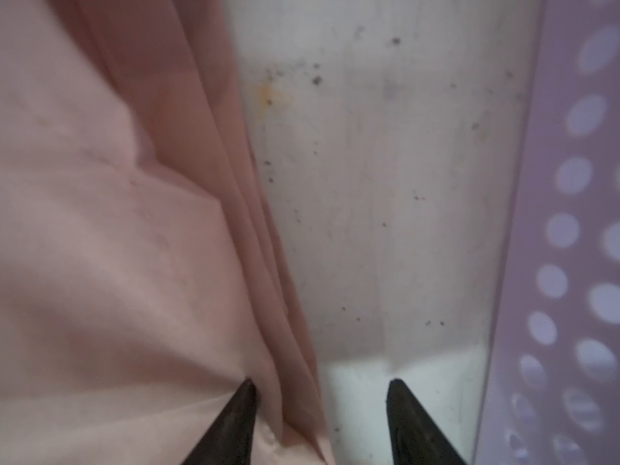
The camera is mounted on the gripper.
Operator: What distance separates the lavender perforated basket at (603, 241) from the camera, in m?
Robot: ~0.061 m.
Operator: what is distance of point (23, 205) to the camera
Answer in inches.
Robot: ~2.7 in.
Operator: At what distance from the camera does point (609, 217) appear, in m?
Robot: ~0.060 m.
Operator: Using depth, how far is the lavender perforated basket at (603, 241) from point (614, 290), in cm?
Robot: ~1.1 cm.
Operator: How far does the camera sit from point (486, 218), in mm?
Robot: ~93 mm.
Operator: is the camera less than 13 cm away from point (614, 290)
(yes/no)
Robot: Yes.
